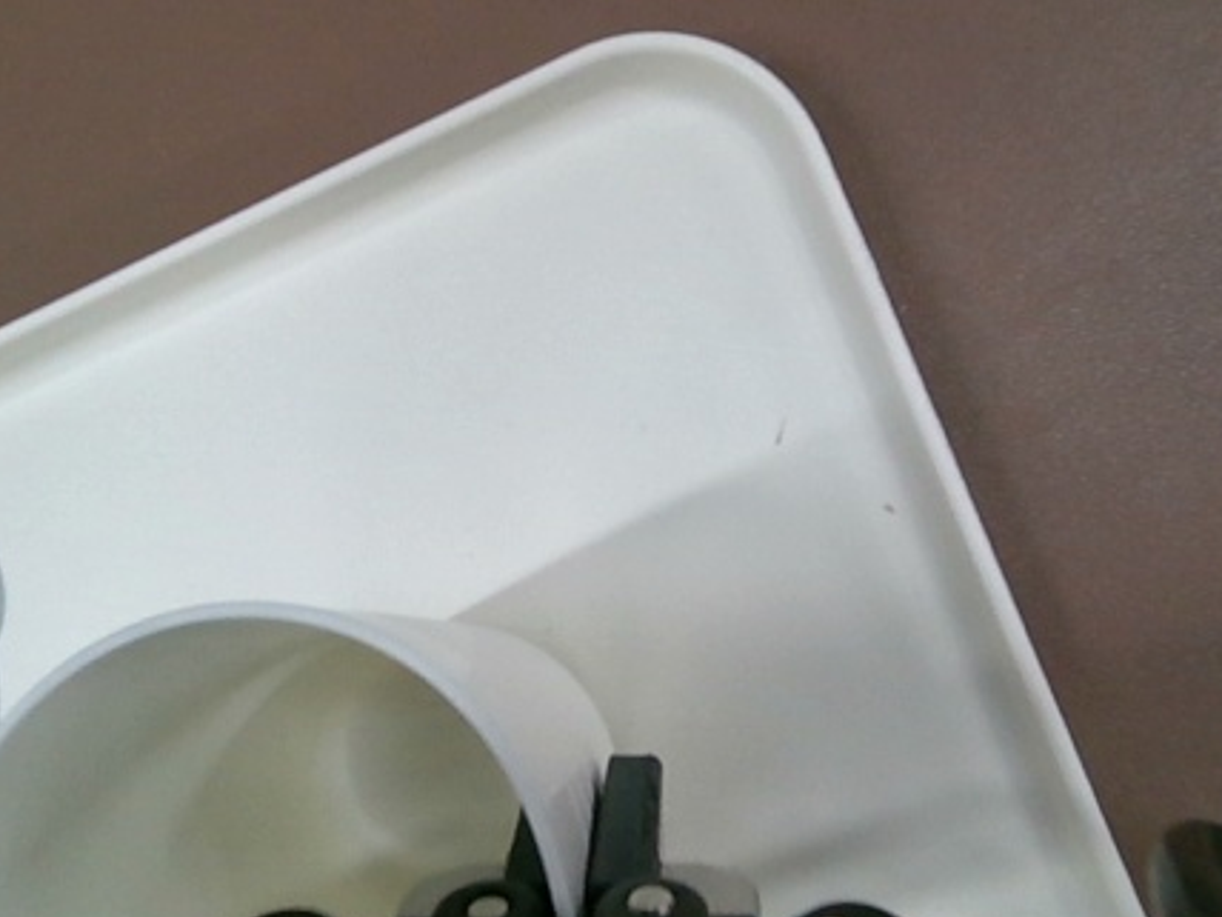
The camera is 20 cm above the work surface.
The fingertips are 3 cm off the work surface.
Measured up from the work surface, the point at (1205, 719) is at 0 cm.
